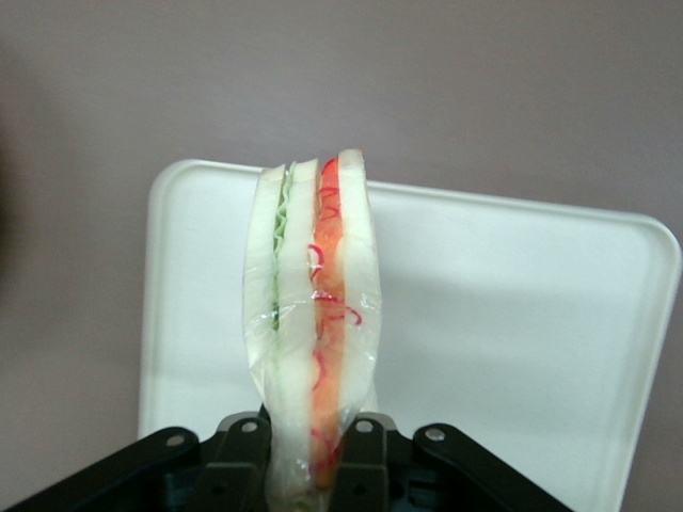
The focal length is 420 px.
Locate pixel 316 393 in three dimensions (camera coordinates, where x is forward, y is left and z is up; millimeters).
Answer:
(121, 8, -38)

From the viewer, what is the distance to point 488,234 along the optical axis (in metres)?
0.303

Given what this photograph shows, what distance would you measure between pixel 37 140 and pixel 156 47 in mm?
115

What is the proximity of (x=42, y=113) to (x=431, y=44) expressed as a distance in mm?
290

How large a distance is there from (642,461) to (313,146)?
1.161 feet

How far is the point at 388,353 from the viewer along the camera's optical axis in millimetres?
319

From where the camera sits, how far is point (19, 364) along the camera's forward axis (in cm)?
33.6

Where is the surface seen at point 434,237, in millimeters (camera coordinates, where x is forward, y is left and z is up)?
(305, -67, 18)

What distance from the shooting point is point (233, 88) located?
298 mm

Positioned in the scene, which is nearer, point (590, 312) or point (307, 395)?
point (307, 395)

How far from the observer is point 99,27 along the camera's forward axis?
29.6 cm

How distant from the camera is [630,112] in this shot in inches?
11.36

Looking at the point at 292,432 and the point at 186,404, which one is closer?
the point at 292,432

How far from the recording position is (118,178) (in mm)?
311

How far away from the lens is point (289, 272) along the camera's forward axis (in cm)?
13.7

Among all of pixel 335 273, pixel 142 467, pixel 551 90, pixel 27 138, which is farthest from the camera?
pixel 27 138

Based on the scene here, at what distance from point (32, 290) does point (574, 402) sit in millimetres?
435

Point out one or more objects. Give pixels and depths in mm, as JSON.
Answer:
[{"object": "sandwich", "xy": [312, 320], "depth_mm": 130}, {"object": "tray", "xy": [512, 320], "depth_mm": 312}]
